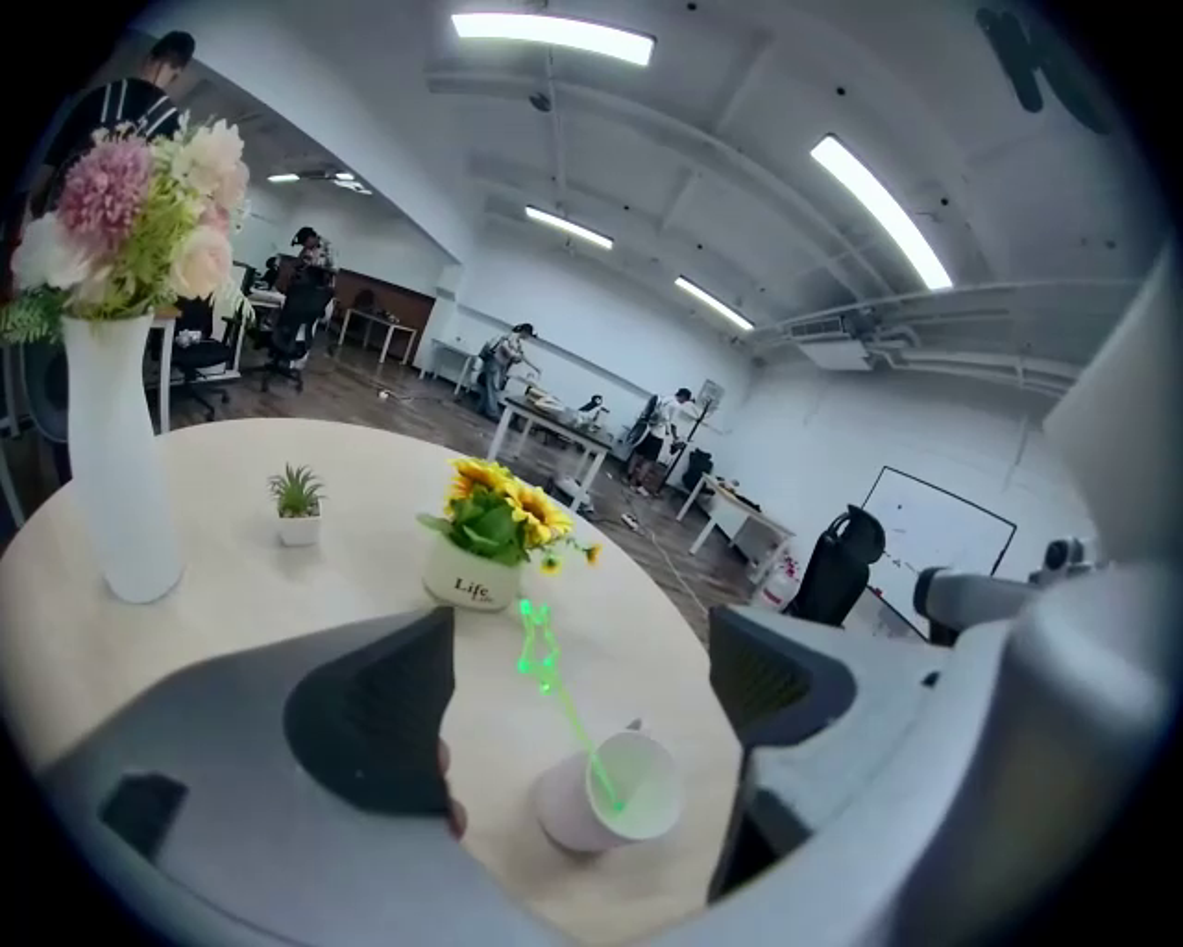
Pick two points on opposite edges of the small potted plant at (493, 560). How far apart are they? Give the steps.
True size ≈ 16.8 cm
Edges: (464, 606), (539, 491)
Apparent size = sqrt((539 - 464)^2 + (606 - 491)^2) = 137 px
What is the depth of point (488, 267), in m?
3.905
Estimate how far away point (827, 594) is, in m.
0.820
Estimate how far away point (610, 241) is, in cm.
278.0
